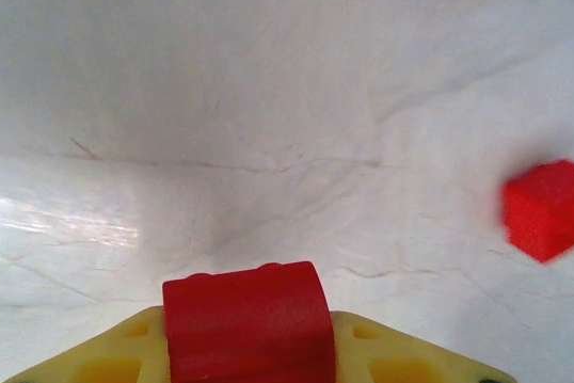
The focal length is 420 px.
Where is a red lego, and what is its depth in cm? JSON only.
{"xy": [551, 201], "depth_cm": 16.2}
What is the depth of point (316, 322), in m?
0.079
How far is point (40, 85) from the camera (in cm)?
10.5
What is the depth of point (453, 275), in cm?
19.6
